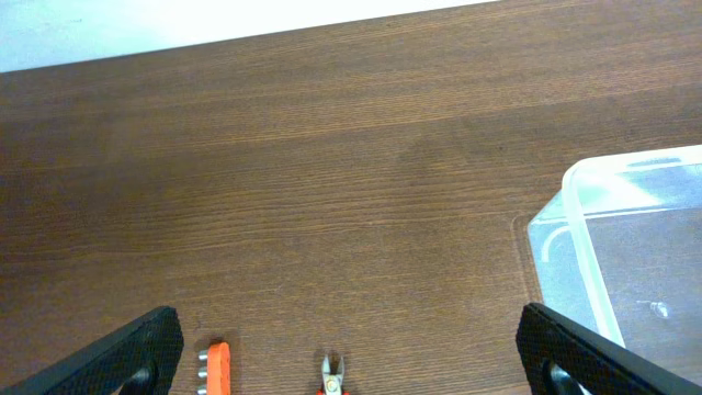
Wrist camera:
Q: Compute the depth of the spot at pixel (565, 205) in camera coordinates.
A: around 0.208 m
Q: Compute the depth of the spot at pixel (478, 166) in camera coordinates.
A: around 0.331 m
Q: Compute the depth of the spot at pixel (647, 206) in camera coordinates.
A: around 0.296 m
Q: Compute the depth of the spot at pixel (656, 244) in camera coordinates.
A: around 0.290 m
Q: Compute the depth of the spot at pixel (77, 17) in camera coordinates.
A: around 0.381 m
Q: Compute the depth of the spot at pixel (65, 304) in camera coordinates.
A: around 0.327 m
